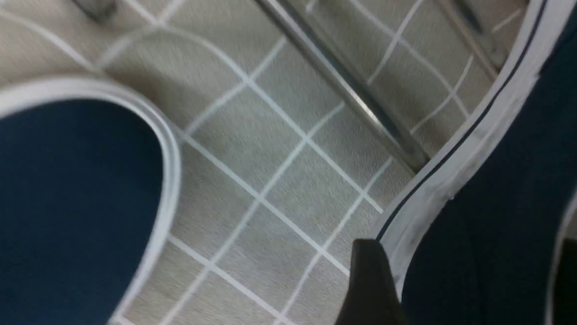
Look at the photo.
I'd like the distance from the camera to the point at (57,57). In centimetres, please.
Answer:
17.5 cm
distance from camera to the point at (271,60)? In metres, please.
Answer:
0.215 m
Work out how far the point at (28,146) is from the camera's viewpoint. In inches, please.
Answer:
6.5 in
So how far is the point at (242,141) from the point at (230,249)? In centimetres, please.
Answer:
5.2 cm
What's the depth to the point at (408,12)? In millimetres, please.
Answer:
246 mm
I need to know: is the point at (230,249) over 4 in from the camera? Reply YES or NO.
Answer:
YES
